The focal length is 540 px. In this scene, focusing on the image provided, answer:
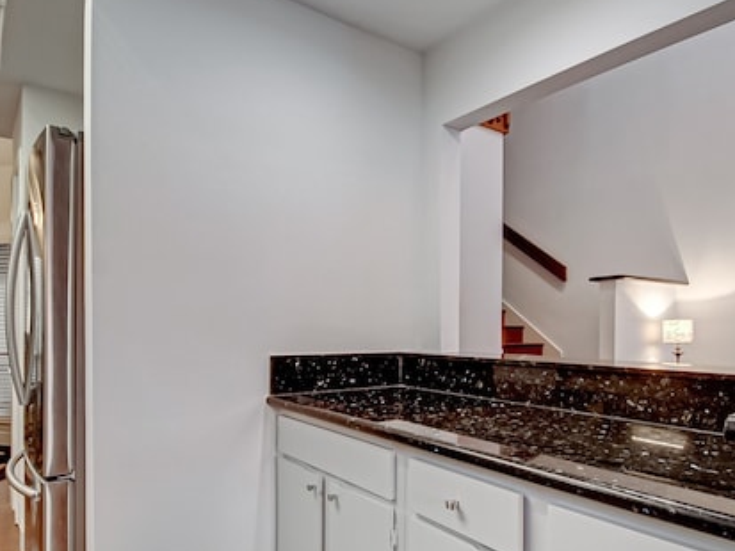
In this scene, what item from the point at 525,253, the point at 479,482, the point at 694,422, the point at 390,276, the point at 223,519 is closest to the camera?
the point at 479,482

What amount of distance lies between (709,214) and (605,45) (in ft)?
8.64

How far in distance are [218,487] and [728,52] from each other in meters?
4.33

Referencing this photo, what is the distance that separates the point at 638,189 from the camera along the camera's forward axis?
14.5 feet

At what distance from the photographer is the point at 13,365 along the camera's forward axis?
193 cm

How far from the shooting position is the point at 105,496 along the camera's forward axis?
1720mm

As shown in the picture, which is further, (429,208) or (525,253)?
(525,253)

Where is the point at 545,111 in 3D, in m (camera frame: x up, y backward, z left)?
(1.50, -5.14, -1.62)

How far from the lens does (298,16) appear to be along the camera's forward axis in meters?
2.30

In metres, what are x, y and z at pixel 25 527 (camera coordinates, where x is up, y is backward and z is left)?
(-1.01, -2.07, 1.37)

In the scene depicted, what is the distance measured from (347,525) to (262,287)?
3.07ft

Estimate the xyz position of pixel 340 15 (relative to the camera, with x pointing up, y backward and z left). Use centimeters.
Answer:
(112, -239, 12)

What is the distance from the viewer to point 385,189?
255 cm

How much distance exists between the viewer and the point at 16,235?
6.41ft

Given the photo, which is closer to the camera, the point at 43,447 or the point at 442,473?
the point at 442,473

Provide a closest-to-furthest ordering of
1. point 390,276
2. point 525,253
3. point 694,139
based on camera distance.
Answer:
1. point 390,276
2. point 694,139
3. point 525,253

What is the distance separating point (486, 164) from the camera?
3014 mm

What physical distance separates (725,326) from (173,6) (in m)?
3.94

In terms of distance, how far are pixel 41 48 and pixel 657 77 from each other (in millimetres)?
4233

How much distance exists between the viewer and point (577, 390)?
1871 millimetres

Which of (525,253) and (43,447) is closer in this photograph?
(43,447)

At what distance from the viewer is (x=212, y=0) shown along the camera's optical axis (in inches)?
81.3

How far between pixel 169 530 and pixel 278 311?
2.90ft
